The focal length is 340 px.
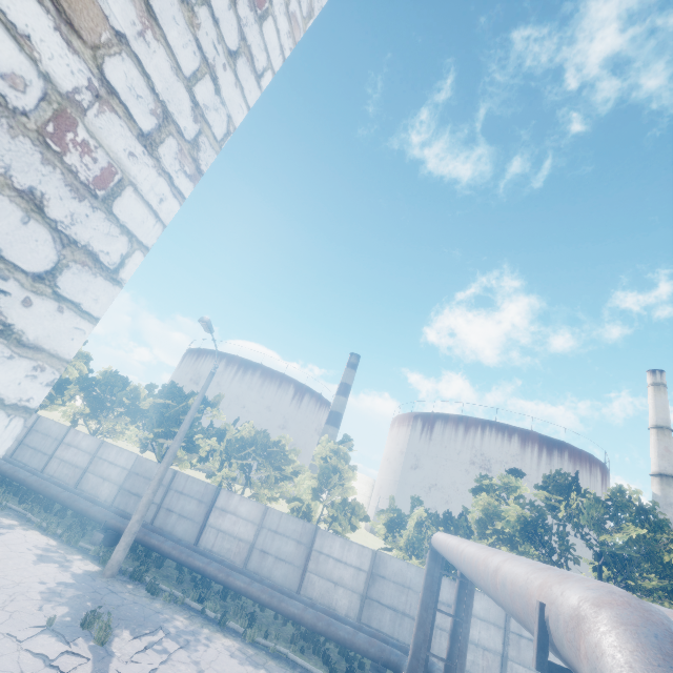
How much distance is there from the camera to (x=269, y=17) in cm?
268

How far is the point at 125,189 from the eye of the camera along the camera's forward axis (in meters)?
1.86

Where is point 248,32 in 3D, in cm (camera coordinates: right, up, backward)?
(-65, 225, -249)

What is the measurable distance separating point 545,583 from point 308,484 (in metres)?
18.9

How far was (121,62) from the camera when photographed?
170 centimetres

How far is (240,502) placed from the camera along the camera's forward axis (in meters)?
17.8

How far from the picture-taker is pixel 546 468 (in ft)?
230

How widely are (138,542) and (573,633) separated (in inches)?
710

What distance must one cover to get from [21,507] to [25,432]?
26.5 feet

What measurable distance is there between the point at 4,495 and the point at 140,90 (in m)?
22.2

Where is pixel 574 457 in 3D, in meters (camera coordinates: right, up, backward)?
(51.10, -26.06, -72.19)

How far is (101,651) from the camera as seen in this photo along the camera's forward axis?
8.66m

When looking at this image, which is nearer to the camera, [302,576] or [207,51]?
[207,51]

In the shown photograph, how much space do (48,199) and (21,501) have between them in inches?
901

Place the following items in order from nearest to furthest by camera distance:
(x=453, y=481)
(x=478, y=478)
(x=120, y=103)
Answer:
1. (x=120, y=103)
2. (x=478, y=478)
3. (x=453, y=481)

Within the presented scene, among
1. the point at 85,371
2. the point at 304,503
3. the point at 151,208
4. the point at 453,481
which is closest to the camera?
the point at 151,208

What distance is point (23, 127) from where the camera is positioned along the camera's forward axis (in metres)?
1.39

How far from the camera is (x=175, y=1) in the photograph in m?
1.90

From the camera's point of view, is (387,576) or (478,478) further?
(478,478)

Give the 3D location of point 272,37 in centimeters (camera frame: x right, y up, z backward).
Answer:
(-52, 246, -276)

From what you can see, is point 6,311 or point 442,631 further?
point 442,631

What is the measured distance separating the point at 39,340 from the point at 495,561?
186 inches

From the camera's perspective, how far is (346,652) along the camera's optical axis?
524 inches
